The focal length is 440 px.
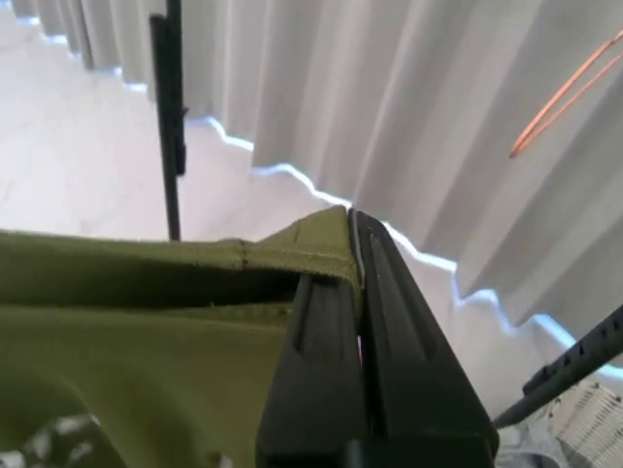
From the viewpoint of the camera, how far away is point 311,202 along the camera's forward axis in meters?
1.529

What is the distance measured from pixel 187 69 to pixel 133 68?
0.319 meters

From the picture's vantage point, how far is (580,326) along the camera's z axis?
1241 mm

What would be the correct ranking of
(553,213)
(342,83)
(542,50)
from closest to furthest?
1. (542,50)
2. (553,213)
3. (342,83)

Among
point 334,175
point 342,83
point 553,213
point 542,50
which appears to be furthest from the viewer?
point 334,175

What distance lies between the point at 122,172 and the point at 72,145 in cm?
22.0

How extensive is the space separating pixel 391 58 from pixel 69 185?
1050 mm

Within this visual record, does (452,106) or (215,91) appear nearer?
(452,106)

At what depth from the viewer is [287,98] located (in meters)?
1.422

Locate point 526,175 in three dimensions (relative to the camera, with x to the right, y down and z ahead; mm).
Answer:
(541, -148, 1102)

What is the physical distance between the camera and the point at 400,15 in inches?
42.89

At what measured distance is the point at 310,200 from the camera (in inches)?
60.49

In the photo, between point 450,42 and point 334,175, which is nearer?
point 450,42

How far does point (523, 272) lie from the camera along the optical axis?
4.059 feet

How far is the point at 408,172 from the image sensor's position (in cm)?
132.2

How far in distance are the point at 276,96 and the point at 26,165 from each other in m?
0.838

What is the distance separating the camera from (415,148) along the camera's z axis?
126.3 cm

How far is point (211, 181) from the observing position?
151.1cm

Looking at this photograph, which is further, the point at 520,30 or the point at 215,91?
the point at 215,91

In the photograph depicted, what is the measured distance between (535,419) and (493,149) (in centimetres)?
71.4

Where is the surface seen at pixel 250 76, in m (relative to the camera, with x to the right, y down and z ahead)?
(-0.205, -0.528, 1.468)

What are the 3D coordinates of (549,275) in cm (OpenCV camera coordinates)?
(63.9, 11.1, 117.2)

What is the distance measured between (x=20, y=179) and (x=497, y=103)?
1.401 m
